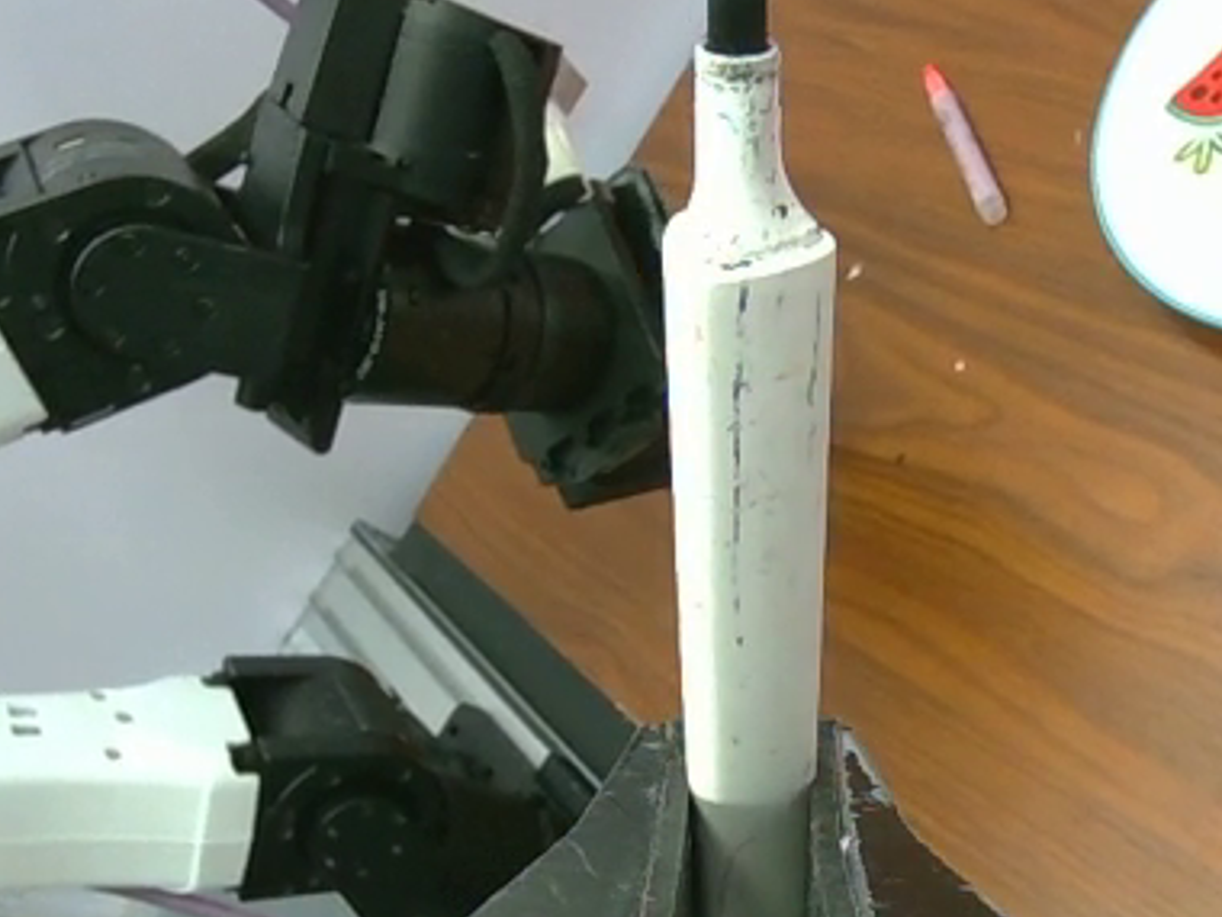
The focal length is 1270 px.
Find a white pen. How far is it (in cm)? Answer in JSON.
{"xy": [747, 455], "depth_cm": 9.7}
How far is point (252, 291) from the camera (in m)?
0.328
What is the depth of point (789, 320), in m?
0.092
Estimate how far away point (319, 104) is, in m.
0.328
